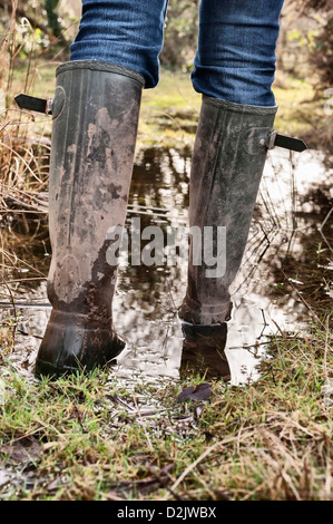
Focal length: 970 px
From where this photo was taken, how far away is the leaf @ 195,393? Around 115.1 centimeters.
How far back from the lens is the muddy wellington boot @ 87,210? Around 118.1 centimeters.
Q: distance between the muddy wellington boot @ 87,210 and the leaf @ 195,393? Around 25.7 centimeters.
Give the true size of the muddy wellington boot @ 87,210 along its longest axis. Around 37.9 centimeters.
